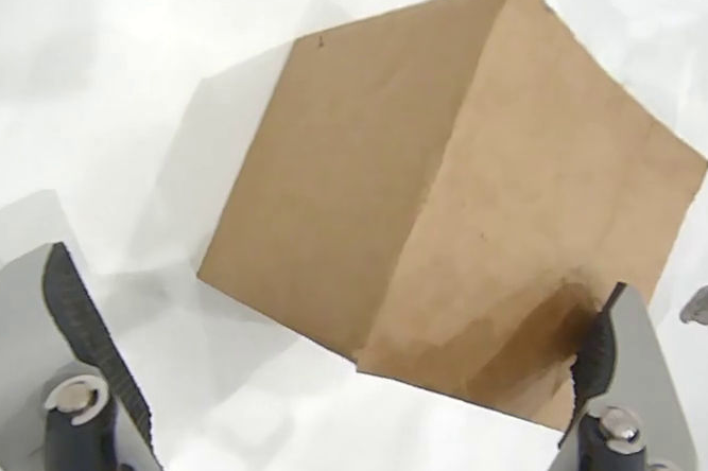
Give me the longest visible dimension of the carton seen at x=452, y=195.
~11.9 centimetres

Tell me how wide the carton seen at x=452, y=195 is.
~7.7 centimetres

